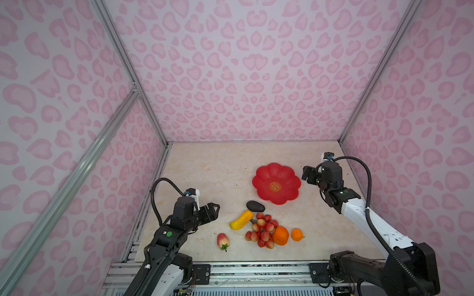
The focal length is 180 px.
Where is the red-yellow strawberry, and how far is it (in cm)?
(223, 241), 79.2 cm
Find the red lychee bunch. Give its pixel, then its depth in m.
(264, 227), 0.796 m
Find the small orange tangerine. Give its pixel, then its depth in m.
(297, 234), 0.811 m
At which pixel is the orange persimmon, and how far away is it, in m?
(280, 235), 0.792 m
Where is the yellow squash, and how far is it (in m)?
(236, 225), 0.841 m
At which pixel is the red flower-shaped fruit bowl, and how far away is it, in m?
(277, 184), 1.023 m
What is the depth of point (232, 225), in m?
0.85
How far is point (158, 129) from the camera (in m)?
1.16
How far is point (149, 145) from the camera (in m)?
1.10
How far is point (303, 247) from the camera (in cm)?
81.7
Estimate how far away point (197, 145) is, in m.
1.23
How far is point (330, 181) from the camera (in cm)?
64.1
